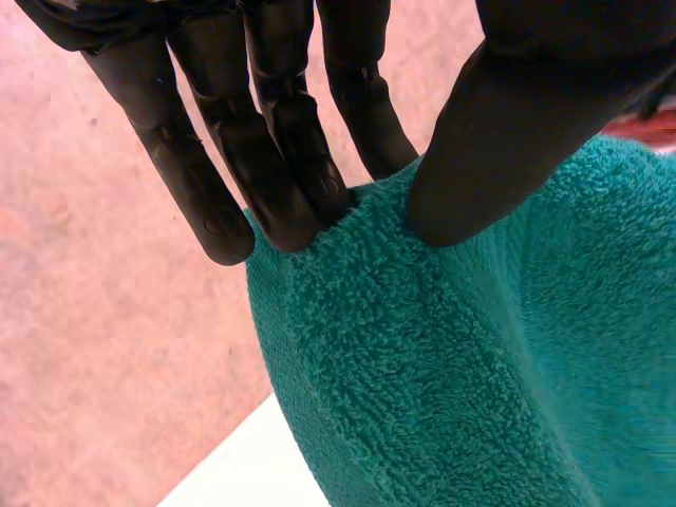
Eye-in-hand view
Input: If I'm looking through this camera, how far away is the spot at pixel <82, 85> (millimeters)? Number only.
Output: 575
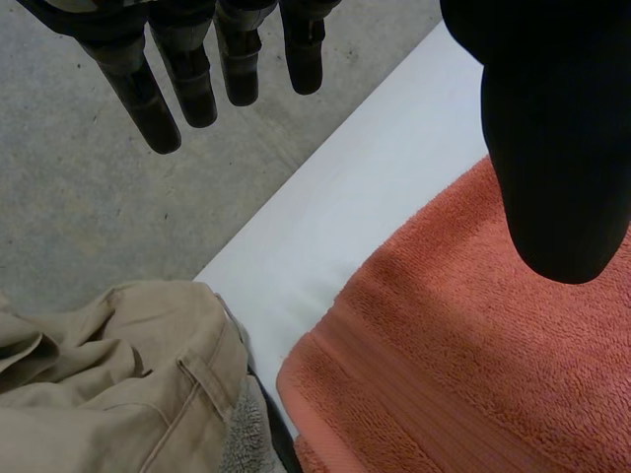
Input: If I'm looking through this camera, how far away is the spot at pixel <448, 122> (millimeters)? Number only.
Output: 416
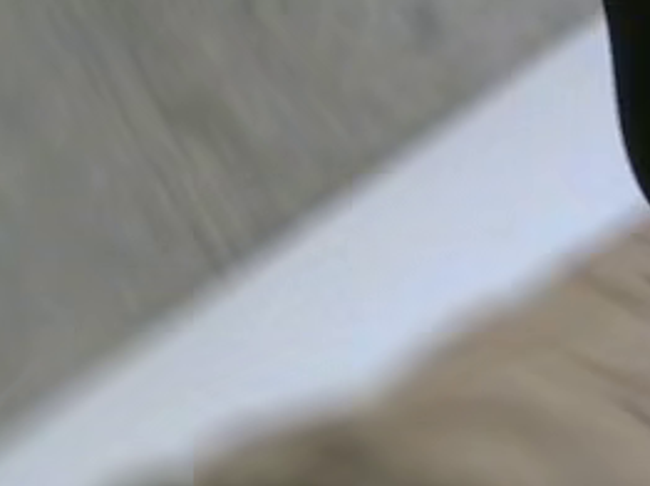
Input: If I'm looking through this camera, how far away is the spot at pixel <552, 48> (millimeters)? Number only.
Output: 745
